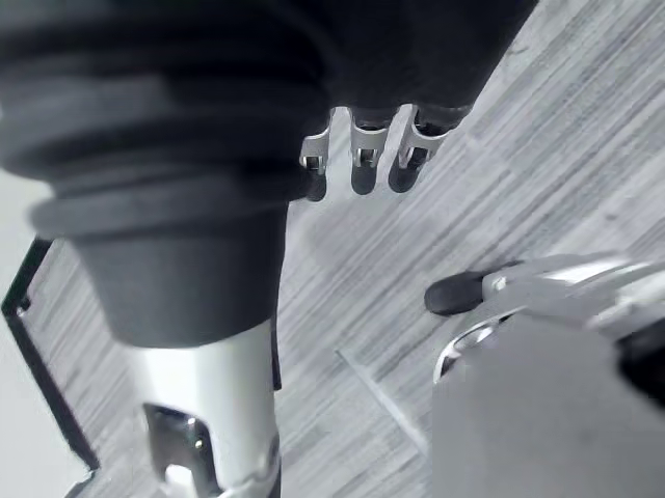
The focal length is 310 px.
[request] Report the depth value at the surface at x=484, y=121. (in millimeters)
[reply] Roughly 547 mm.
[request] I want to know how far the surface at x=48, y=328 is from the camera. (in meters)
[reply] The camera is 1.084 m from the surface at x=48, y=328.
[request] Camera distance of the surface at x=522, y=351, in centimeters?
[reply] That's 13.0 cm.
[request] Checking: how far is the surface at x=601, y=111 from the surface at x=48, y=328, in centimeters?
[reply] Roughly 157.3 cm in a straight line.
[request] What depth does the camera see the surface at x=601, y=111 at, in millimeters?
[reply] The depth is 483 mm.
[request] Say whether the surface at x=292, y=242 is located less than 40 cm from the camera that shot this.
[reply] Nope
